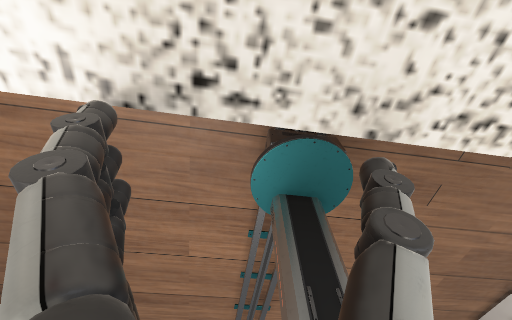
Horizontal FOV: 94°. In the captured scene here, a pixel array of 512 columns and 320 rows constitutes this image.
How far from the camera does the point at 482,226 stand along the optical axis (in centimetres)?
154.5

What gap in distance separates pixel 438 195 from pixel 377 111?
162.6 centimetres

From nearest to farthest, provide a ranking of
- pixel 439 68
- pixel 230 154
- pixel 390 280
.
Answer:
pixel 390 280, pixel 439 68, pixel 230 154

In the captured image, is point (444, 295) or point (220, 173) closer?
point (220, 173)

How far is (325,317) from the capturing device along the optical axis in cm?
62.9

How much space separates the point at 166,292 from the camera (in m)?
1.854

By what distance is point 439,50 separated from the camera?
0.117 meters

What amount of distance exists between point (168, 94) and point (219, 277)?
188.6 cm

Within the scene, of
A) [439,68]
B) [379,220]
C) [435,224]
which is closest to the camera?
[379,220]

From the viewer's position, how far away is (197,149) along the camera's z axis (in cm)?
120.1

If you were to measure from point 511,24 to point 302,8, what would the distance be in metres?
0.099

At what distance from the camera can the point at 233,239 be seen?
1555 mm

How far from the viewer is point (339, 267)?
0.766 metres

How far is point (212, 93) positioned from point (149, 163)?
1.231 meters

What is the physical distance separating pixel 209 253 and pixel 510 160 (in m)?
1.817

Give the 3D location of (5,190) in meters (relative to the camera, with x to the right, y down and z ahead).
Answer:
(-1.363, 0.166, 1.306)

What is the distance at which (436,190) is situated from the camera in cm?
137.7

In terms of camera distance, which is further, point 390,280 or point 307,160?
point 307,160

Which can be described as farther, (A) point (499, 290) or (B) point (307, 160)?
(A) point (499, 290)

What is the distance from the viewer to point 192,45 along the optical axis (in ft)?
0.372

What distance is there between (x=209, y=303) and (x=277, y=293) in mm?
561

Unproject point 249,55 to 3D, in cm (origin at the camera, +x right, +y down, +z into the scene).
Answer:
(-0.3, -5.1, 11.6)

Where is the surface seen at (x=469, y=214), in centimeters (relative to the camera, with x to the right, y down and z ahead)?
(132.0, 33.7, 148.5)
